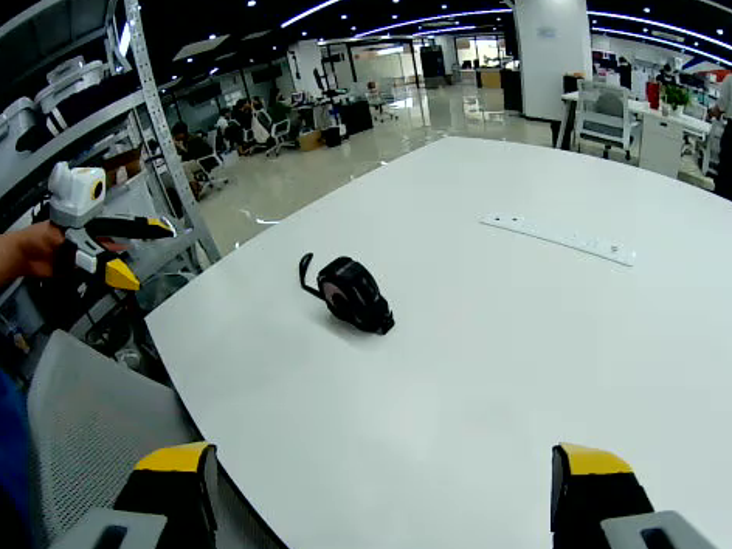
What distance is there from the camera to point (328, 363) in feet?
1.29

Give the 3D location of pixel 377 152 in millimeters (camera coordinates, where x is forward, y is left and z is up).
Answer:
(4137, -145, 1606)

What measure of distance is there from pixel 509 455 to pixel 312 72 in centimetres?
730.4

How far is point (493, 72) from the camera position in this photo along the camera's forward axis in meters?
5.22

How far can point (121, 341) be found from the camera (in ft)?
3.84

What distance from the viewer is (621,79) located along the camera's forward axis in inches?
114.35

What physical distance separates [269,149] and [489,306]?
243.04 inches

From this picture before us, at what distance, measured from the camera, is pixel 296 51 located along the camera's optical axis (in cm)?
559.5

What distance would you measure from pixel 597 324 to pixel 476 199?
41.1cm

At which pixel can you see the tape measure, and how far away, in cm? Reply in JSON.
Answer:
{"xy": [355, 295], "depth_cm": 39.8}

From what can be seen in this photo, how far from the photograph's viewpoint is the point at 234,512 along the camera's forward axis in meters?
0.26

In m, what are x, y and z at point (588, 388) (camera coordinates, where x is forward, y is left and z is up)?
(0.278, -0.237, -0.118)

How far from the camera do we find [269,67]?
5.89m

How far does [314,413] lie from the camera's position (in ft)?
1.10

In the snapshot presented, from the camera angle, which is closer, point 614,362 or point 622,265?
point 614,362

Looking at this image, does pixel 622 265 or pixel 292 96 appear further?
pixel 292 96

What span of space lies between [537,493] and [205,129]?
24.094ft

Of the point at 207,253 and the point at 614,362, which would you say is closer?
the point at 614,362
